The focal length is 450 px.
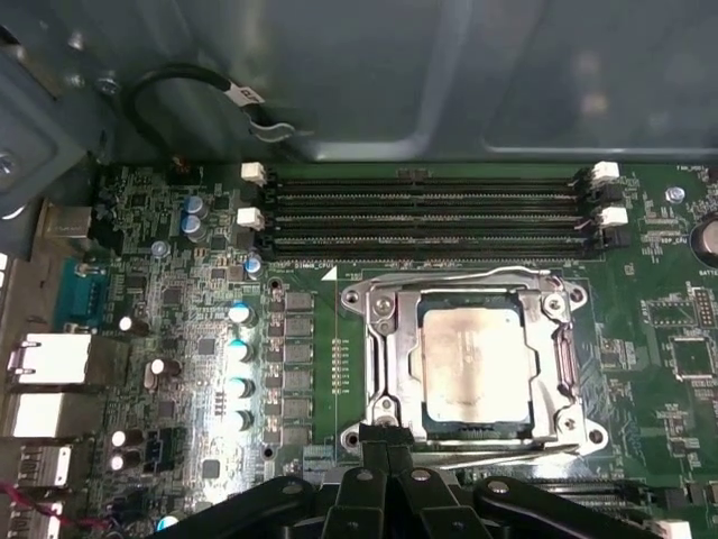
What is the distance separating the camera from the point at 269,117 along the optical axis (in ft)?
0.585

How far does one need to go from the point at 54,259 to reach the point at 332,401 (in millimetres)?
122

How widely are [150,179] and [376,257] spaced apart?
10.9 cm

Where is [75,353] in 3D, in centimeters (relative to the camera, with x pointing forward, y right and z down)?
(15.1, -9.7, 2.6)

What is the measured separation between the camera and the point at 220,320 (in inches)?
7.25

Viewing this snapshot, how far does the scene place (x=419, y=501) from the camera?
0.100m

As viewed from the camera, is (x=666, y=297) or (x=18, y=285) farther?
(x=666, y=297)

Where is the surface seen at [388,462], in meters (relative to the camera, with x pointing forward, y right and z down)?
(0.130, 0.009, 0.055)

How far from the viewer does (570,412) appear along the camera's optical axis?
17.0 centimetres

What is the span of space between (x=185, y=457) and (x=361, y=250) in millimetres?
108

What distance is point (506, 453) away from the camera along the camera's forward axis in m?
0.169

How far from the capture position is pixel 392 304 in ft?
0.596

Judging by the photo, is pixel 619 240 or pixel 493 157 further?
pixel 493 157

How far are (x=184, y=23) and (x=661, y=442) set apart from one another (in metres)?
0.227

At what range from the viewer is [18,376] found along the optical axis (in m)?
0.148

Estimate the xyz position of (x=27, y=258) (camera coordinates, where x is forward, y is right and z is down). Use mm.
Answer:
(159, -119, -6)

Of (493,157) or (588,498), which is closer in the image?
(588,498)

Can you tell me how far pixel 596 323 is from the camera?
0.185 m

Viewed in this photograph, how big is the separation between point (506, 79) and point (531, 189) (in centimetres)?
5.8

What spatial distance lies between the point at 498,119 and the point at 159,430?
0.581 ft

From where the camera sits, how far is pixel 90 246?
0.178 meters
